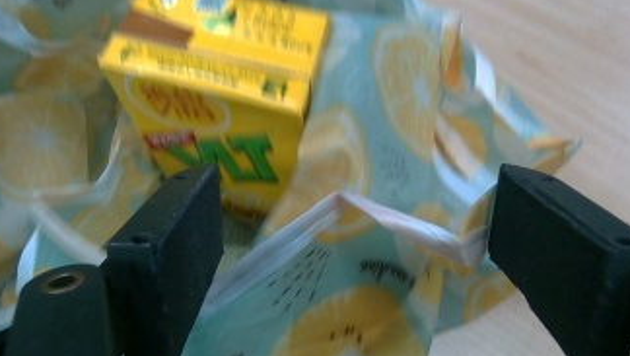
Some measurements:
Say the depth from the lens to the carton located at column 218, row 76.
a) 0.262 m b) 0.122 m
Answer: b)
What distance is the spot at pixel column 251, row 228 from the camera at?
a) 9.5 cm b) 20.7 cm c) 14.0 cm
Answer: b)
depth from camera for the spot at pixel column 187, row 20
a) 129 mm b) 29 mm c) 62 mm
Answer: a)
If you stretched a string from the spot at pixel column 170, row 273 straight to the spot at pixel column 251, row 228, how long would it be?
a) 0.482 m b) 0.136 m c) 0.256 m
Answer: b)
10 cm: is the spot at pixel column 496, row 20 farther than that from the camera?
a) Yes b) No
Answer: a)
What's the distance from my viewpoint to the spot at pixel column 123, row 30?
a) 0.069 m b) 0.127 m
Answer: b)
